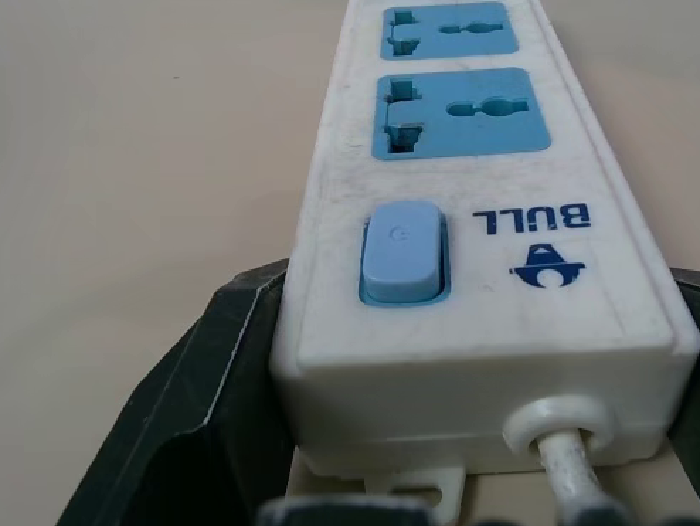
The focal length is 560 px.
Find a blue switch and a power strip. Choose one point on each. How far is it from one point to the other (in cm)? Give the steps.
Blue switch: at (405, 253), depth: about 7.7 cm
Power strip: at (481, 305), depth: about 7.5 cm
Offset across the image: about 1.2 cm
Depth offset = 7.7 - 7.5 = 0.2 cm
Total distance = sqrt(offset across the image^2 + depth offset^2) = sqrt(1.2^2 + 0.2^2) = 1.2 cm
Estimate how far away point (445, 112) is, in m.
0.111
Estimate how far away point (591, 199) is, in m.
0.089
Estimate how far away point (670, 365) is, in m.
0.071
